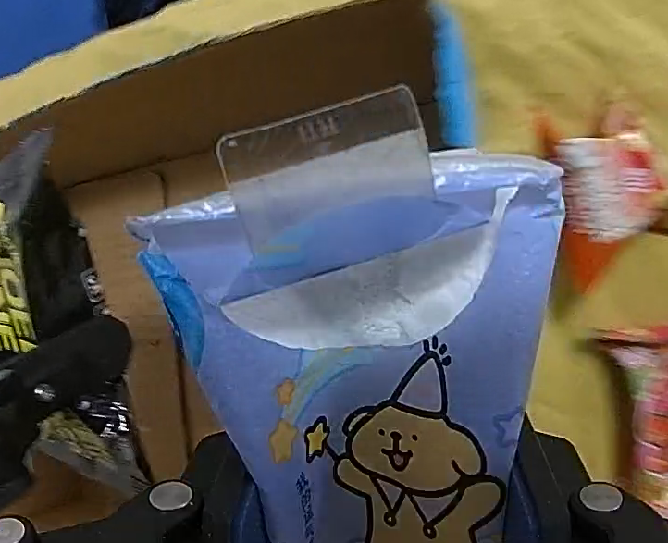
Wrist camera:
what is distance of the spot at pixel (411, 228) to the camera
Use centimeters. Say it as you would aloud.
eight centimetres
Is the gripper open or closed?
Partly open, closed around an item
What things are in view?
A blue-purple pack with a cartoon dog, a cardboard box, a black package, red packages and a yellow surface.
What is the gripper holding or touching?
A blue-purple pack with a cartoon dog
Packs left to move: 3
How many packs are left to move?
3 packs
